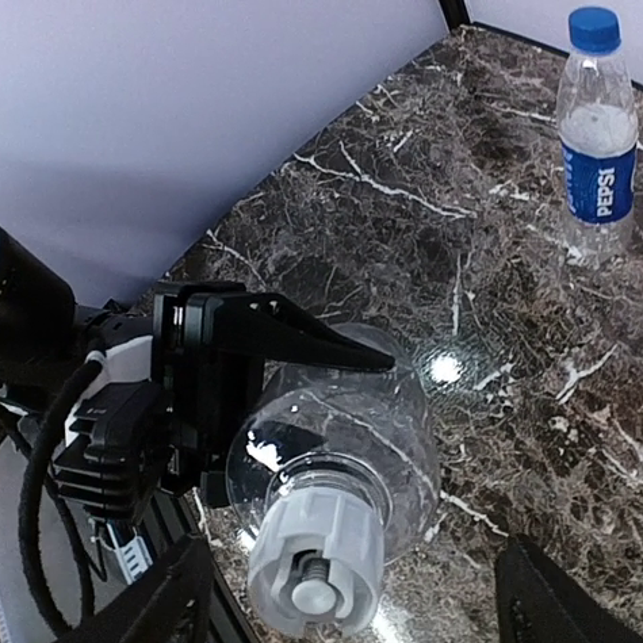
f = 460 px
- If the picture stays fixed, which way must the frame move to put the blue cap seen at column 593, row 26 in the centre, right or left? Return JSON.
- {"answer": "right"}
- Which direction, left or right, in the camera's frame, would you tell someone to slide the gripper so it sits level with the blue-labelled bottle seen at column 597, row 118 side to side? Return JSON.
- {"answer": "right"}
